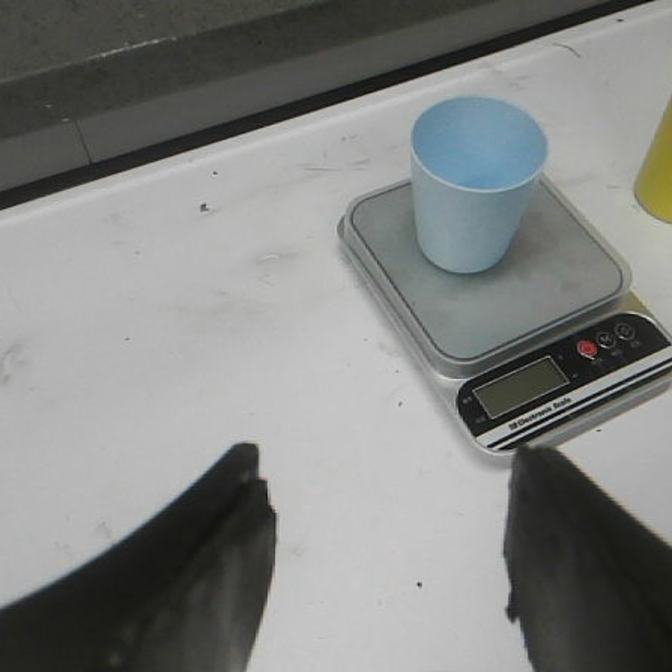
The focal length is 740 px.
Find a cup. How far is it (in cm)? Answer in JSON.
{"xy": [480, 149], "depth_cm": 43.3}
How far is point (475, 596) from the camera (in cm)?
37.5
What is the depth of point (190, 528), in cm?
9.0
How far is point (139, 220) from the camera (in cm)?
51.2
